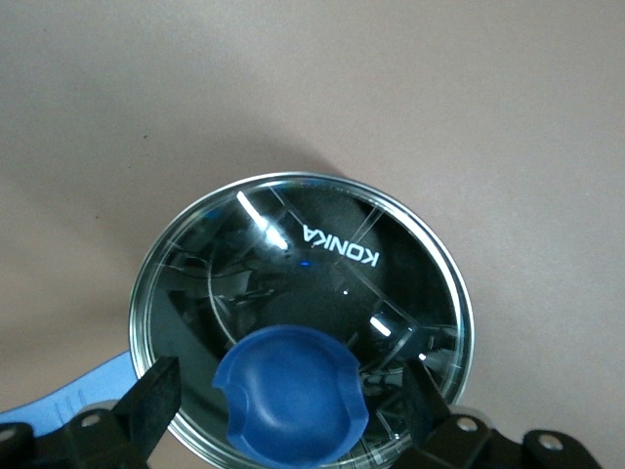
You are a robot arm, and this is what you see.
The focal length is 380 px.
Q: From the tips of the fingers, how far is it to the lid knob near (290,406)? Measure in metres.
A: 0.024 metres
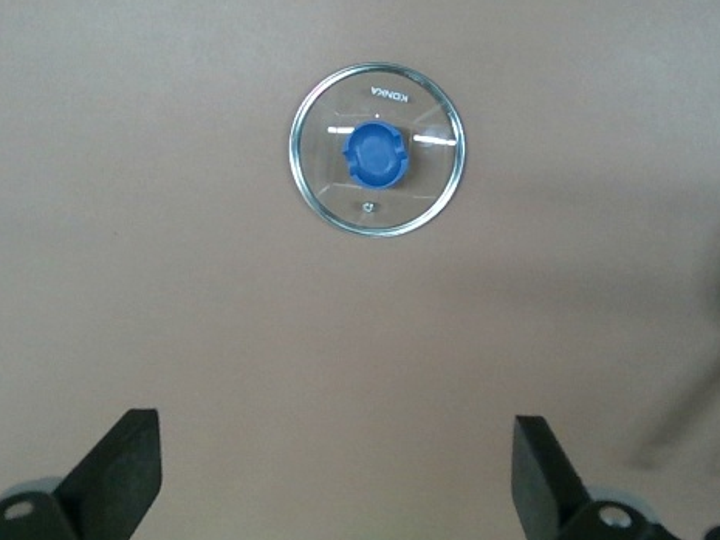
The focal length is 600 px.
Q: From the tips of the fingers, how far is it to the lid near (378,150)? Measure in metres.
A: 0.400 metres
